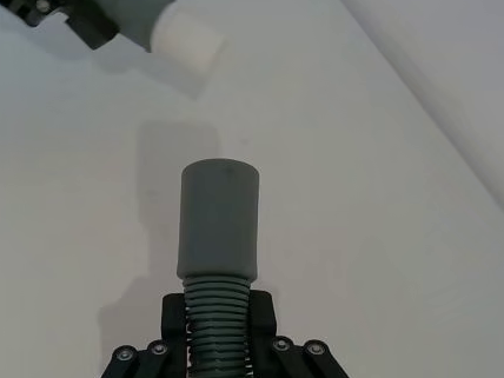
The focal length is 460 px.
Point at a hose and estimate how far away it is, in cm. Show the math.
Position in the image: (220, 225)
Edge pixels: (182, 282), (250, 282)
Size in pixels = 250 - 182 = 68 px
Physical size: about 2.4 cm
Depth = focal length * physical size / size in pixels = 460 * 2.4 / 68 = 16.2 cm
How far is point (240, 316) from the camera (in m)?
0.160
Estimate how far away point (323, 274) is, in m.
0.276
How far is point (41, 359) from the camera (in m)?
0.233
